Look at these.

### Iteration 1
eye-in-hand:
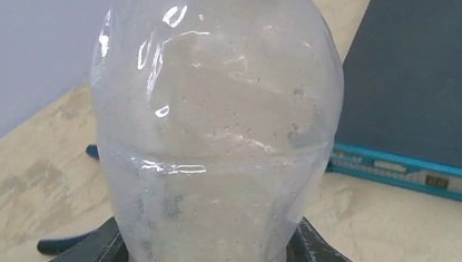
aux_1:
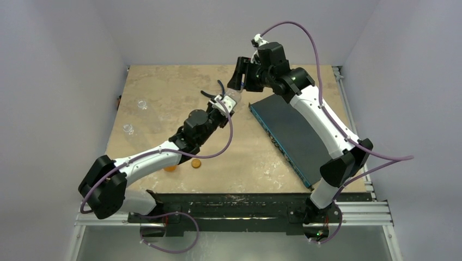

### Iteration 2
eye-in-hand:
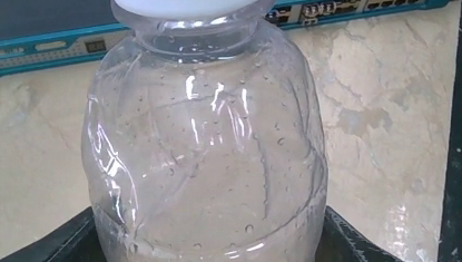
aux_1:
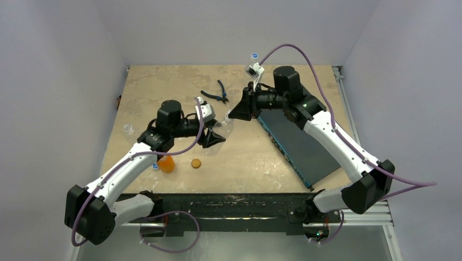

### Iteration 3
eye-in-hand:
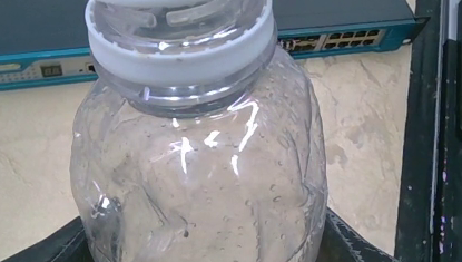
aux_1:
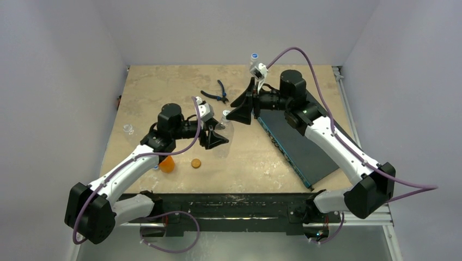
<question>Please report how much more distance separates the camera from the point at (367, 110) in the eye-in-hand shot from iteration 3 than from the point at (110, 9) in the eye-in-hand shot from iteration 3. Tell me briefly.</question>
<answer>Around 38.7 cm, I think.</answer>
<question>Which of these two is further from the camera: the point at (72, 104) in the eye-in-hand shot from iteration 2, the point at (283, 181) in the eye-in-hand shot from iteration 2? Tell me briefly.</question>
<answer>The point at (72, 104) in the eye-in-hand shot from iteration 2, it's more distant.</answer>
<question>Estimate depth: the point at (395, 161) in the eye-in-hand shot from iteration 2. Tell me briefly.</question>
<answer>Roughly 40.2 cm.</answer>
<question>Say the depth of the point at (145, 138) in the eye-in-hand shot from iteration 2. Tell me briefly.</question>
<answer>About 9.7 cm.</answer>
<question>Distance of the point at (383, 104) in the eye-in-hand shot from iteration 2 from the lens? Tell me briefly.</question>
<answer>The point at (383, 104) in the eye-in-hand shot from iteration 2 sits about 42.6 cm away.</answer>
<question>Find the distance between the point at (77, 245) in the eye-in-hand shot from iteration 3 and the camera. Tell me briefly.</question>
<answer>10.7 cm.</answer>
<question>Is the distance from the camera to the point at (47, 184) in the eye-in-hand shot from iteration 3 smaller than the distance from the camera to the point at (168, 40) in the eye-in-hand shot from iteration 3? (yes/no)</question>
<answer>No.</answer>
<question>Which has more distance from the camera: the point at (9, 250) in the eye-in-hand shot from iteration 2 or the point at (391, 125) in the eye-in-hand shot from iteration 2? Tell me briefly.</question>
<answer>That would be the point at (391, 125) in the eye-in-hand shot from iteration 2.</answer>
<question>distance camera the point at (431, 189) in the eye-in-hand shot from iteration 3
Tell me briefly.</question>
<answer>About 42.5 cm.</answer>
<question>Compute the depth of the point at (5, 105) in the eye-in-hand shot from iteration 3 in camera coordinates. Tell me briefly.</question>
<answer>It's 40.1 cm away.</answer>
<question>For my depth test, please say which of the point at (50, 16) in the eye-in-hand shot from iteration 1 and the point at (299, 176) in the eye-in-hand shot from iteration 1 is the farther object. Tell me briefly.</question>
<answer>The more distant is the point at (50, 16) in the eye-in-hand shot from iteration 1.</answer>
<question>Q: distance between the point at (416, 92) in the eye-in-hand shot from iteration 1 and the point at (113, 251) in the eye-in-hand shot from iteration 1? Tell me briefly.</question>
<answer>Just about 33.5 cm.</answer>
